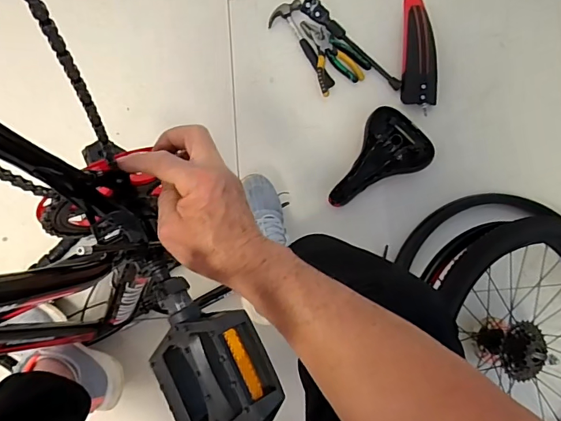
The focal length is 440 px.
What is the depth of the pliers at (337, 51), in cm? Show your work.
Edges: (301, 20), (363, 80)
Physical size parallel to the image plane ≈ 19.6 cm
Size in the image = √((363 − 301)² + (80 − 20)²) = 86 px
Distance from the camera = focal length × physical size ÷ size in the image = 440 × 19.6 ÷ 86 = 100.3 cm
